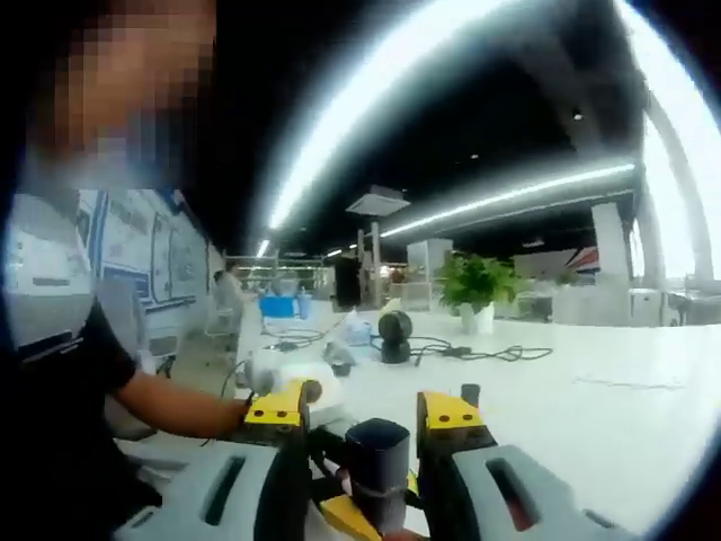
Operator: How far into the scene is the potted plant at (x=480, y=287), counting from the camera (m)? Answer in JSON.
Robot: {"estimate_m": 0.81}
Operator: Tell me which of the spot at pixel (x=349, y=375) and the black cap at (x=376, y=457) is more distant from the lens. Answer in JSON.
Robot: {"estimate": "spot at pixel (x=349, y=375)"}
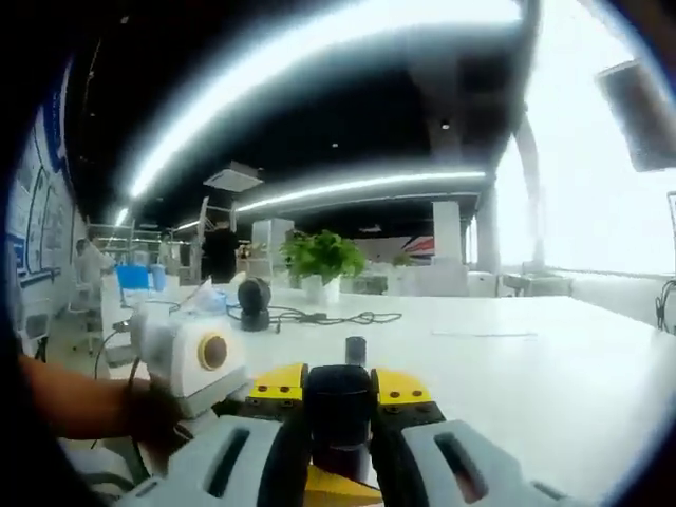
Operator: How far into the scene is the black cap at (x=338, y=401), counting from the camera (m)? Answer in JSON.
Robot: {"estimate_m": 0.08}
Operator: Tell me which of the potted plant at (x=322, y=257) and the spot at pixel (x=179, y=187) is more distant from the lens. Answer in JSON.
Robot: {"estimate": "spot at pixel (x=179, y=187)"}
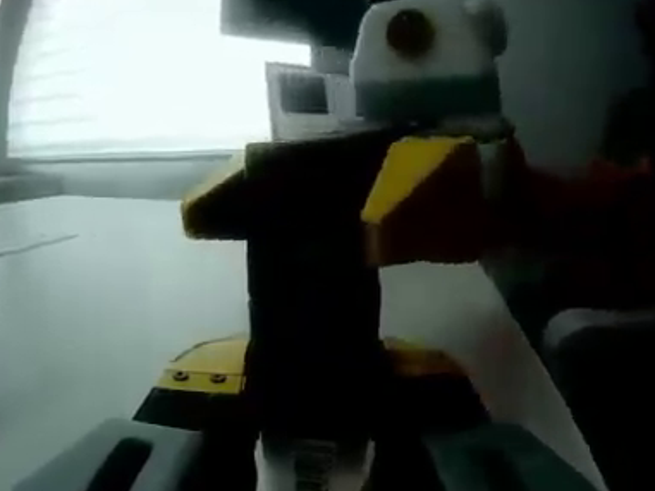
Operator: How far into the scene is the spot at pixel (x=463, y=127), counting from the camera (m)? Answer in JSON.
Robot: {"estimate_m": 0.16}
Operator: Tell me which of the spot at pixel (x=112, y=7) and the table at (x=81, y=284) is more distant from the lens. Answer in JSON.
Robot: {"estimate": "spot at pixel (x=112, y=7)"}
